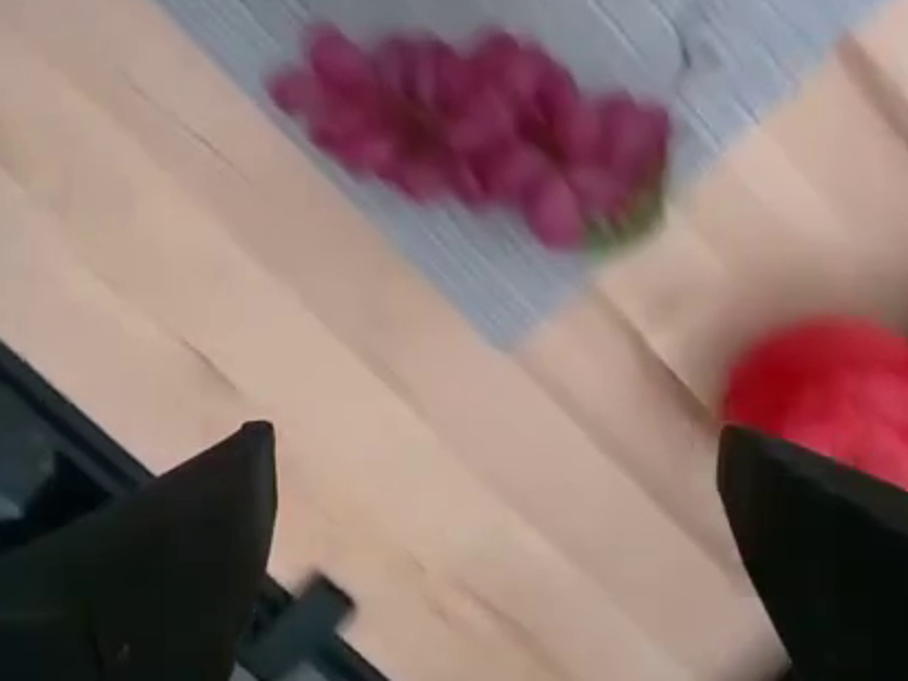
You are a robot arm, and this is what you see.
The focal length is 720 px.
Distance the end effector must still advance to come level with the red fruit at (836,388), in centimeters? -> Something like 13.0 centimeters.
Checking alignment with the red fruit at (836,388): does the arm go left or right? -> From what I can see, right.
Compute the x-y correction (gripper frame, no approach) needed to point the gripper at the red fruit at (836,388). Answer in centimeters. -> The gripper should go 12.6 centimeters right and 5.1 centimeters down.
